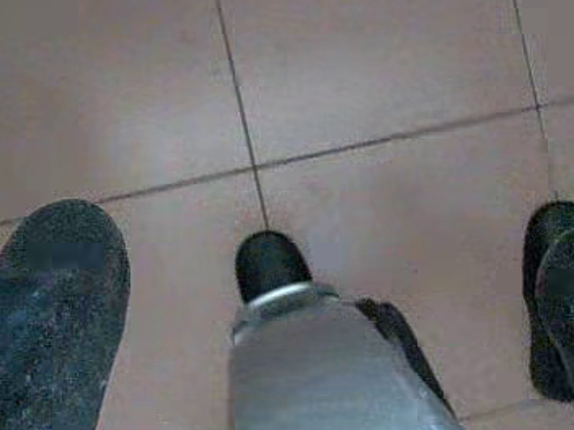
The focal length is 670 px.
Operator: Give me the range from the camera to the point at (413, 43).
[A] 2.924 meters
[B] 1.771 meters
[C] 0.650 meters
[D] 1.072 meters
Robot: [C]
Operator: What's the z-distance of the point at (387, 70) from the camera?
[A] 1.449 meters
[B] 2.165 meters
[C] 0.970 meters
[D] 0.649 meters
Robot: [D]
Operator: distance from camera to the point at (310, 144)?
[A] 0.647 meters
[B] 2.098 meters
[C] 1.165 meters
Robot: [A]
